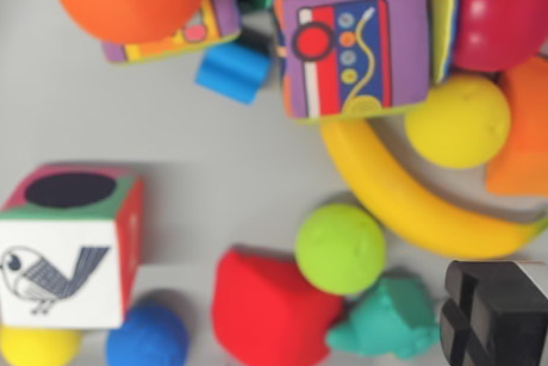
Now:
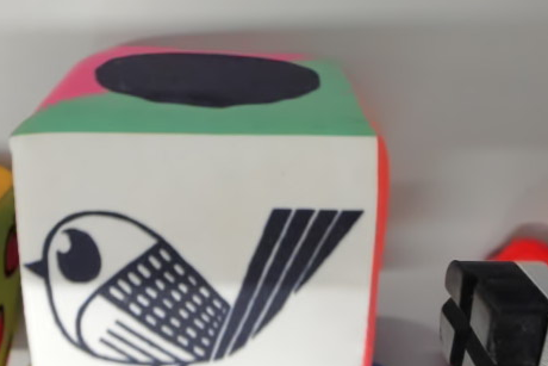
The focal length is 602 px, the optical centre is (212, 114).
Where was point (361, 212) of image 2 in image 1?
[111, 247]
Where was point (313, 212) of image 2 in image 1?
[94, 247]
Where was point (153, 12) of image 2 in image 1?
[57, 152]
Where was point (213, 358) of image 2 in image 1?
[64, 297]
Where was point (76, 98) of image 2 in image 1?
[14, 204]
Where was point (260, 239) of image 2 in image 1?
[77, 256]
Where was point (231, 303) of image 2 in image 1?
[69, 279]
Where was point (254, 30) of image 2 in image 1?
[103, 159]
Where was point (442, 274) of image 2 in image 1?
[201, 267]
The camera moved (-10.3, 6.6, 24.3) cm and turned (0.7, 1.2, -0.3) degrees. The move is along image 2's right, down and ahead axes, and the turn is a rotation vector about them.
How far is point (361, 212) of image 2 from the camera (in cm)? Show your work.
Same point in image 1: (111, 247)
Lens distortion: small
Corrected for the turn = (111, 247) rotated by (-0.7, -1.2, 0.3) degrees = (97, 255)
Shift in x = 97 - 361 = -264 px
Pixels from centre = 97 - 212 = -115 px
Depth = (focal length * move right - pixels from centre * move ahead) / shift = (602 * (-10.3) - (-115) * 24.3) / (-264) = (-6200.6 - (-2794.5)) / (-264) = -3406.1 / (-264) = 12.9 cm
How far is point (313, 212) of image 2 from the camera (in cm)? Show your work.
Same point in image 1: (94, 247)
Lens distortion: small
Corrected for the turn = (94, 247) rotated by (-0.7, -1.2, 0.3) degrees = (80, 255)
Shift in x = 80 - 313 = -233 px
Pixels from centre = 80 - 212 = -132 px
Depth = (focal length * move right - pixels from centre * move ahead) / shift = (602 * (-10.3) - (-132) * 24.3) / (-233) = (-6200.6 - (-3207.6)) / (-233) = -2993 / (-233) = 12.8 cm
